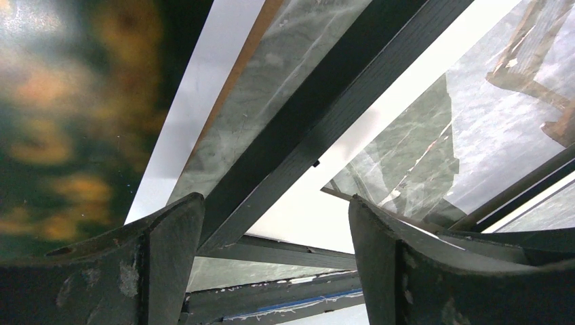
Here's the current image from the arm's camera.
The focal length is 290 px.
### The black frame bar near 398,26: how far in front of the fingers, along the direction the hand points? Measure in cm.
3

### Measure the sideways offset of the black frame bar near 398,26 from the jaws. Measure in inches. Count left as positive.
-2

